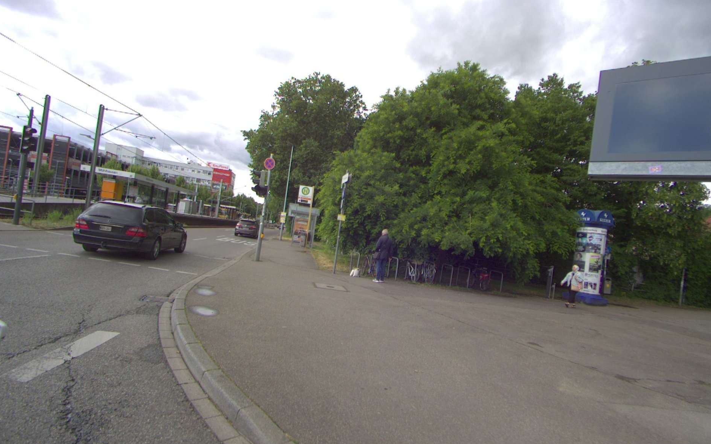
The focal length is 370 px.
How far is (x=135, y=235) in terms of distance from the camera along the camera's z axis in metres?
9.43

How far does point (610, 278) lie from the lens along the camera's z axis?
20.1 m

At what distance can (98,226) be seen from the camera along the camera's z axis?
30.4ft

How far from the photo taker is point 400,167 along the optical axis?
17.4 m

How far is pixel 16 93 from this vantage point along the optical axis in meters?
24.6

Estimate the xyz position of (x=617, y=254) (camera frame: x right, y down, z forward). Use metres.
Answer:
(14.84, 1.77, 20.99)

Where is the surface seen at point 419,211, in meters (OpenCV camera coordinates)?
(2.62, -0.38, 15.09)

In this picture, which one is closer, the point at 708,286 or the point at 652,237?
the point at 652,237

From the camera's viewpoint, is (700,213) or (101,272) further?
(700,213)

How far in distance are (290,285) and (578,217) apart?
46.5ft

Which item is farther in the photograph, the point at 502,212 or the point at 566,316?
the point at 502,212

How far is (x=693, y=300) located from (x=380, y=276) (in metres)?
23.4

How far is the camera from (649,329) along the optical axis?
11.0 metres

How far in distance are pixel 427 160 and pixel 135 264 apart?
496 inches

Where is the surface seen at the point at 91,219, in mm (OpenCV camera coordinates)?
(-6481, -55, 9208)

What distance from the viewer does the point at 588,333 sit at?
28.6 feet

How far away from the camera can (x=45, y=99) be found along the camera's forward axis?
81.2 ft

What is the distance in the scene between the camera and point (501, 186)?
49.3 ft

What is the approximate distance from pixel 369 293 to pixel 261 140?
40844 mm

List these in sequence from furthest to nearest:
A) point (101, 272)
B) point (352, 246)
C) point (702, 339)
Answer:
1. point (352, 246)
2. point (702, 339)
3. point (101, 272)

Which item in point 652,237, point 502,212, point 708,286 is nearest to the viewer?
point 502,212

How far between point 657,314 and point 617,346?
10848mm

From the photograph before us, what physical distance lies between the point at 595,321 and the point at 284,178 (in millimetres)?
37818
